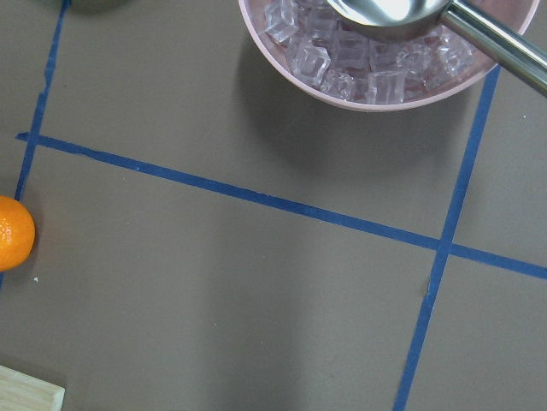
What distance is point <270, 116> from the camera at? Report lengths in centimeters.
36.2 cm
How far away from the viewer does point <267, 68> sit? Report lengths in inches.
14.3 in
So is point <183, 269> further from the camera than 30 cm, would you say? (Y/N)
Y
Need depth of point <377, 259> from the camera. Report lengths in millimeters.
353 mm
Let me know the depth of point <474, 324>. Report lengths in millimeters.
344 mm
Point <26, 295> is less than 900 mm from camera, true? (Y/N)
Y
